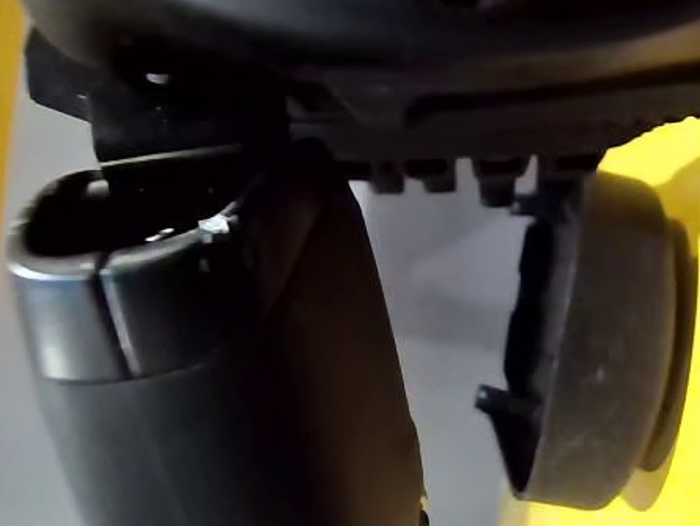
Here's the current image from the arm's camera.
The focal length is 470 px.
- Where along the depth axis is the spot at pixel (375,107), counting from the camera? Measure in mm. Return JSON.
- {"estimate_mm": 65}
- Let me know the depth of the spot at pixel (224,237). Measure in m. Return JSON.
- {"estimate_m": 0.050}
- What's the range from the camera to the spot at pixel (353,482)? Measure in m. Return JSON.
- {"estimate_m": 0.068}
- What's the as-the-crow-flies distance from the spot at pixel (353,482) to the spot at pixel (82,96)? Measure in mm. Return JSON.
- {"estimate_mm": 67}
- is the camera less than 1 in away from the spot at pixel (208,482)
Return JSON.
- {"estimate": false}
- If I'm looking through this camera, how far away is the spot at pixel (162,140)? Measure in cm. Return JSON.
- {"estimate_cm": 6.7}
